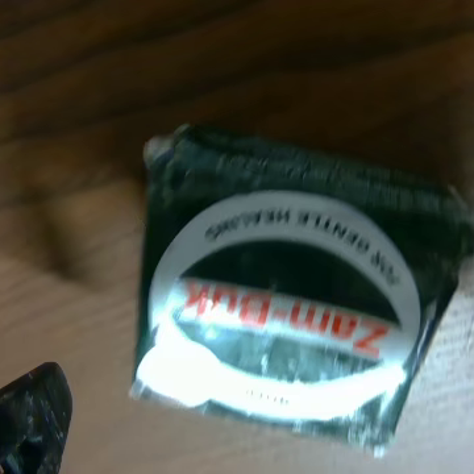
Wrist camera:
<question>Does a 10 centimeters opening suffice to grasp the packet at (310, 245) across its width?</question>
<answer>yes</answer>
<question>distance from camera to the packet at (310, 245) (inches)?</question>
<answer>about 3.2 inches</answer>
